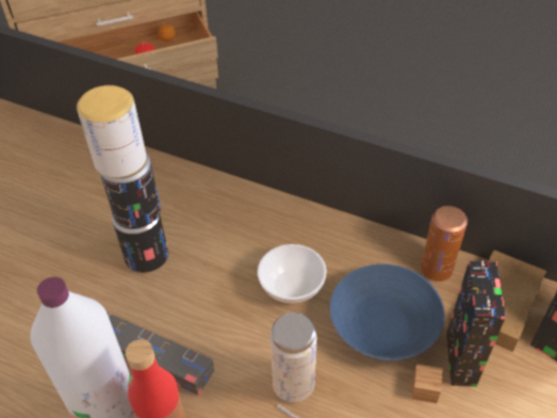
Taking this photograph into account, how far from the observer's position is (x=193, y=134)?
4.127ft

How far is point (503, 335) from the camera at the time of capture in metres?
1.01

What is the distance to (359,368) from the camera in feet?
3.31

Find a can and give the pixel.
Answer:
(443, 243)

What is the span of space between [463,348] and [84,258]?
0.64 metres

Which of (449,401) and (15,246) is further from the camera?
(15,246)

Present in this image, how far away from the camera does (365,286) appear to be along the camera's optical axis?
3.577 feet

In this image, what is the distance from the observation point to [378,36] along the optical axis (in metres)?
2.79

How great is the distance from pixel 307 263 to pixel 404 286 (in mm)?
162

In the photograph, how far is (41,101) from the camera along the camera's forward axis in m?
1.40

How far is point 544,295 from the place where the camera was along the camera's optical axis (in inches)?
42.91

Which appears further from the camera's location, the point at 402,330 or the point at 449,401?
the point at 402,330

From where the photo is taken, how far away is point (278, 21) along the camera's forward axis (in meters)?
2.87

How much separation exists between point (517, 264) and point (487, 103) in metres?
1.53

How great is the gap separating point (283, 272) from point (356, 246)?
0.14 meters

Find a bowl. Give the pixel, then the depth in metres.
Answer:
(387,311), 1.071 metres

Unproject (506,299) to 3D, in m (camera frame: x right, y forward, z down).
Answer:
(0.353, 1.042, 0.139)

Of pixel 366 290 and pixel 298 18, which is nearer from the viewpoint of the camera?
pixel 366 290

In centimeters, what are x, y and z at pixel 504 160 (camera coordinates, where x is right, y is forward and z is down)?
(76.4, 228.6, -16.4)
